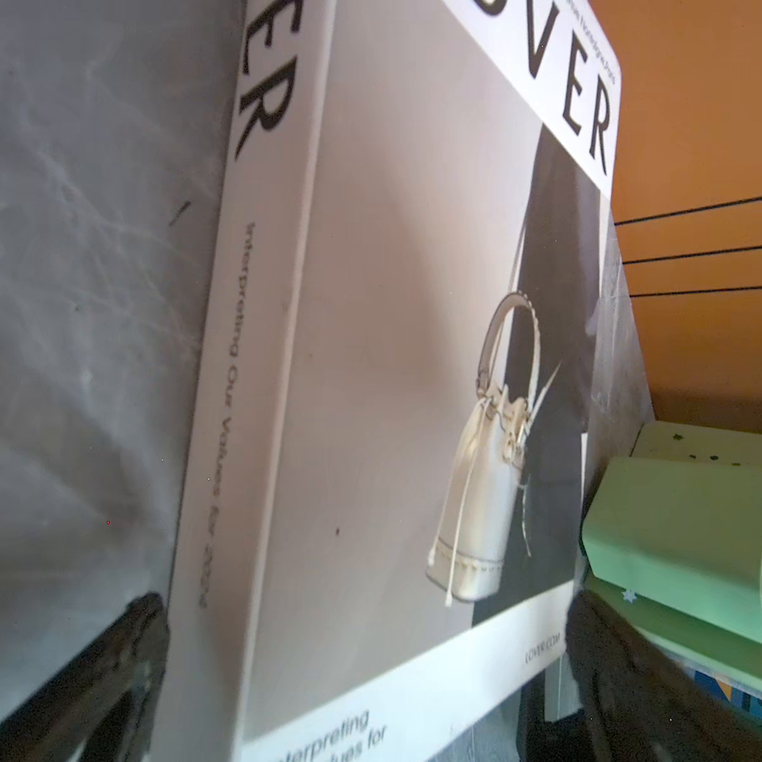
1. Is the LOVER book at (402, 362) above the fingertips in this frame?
Yes.
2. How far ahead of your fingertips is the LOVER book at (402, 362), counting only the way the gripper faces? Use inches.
About 1.6 inches.
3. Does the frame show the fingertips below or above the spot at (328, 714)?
Above.
